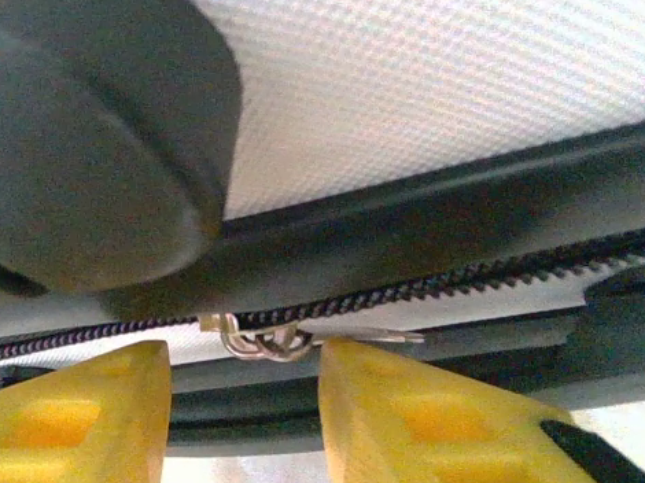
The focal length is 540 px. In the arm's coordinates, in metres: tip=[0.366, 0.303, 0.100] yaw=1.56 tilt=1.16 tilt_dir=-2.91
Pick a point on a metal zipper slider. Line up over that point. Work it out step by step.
Metal zipper slider: pixel (283, 342)
Where the gripper would land: (249, 367)
Gap right in the image: about 0.007 m
Gap up in the image: about 0.003 m
Image right, in the arm's axes = (cos(yaw), sin(yaw)) = (cos(1.56), sin(1.56)) = (0.011, 1.000)
Image up, in the arm's axes = (-sin(yaw), cos(yaw)) = (-1.000, 0.011)
Move = gap right * image right + gap up * image up = 0.007 * (0.011, 1.000) + 0.003 * (-1.000, 0.011) = (-0.003, 0.007) m
Goal = tip + move = (0.366, 0.303) + (-0.003, 0.007) = (0.363, 0.310) m
Length of the move = sqrt((-0.003)^2 + 0.007^2) = 0.008 m
Lined up before the move (within 0.02 m)? 0.008 < 0.02, so yes
